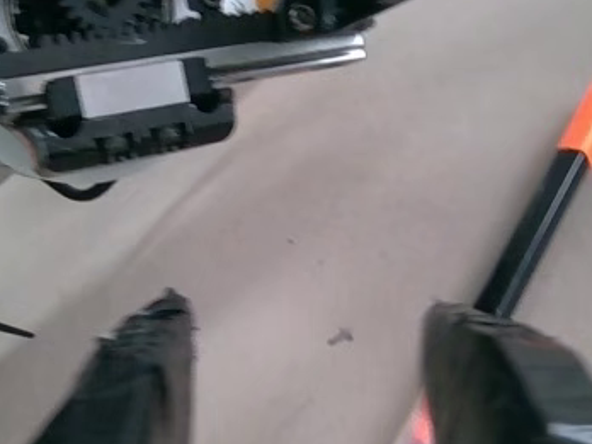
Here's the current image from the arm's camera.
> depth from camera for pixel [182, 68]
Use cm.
The depth is 11.7 centimeters.
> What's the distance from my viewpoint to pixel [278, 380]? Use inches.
Estimated at 8.0 inches.
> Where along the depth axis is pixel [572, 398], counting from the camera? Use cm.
6.8 centimeters.
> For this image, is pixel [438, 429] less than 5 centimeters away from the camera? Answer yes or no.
No.
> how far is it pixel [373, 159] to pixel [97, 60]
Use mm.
Best guess: 143 millimeters.
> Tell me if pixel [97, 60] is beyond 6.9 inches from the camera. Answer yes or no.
No.
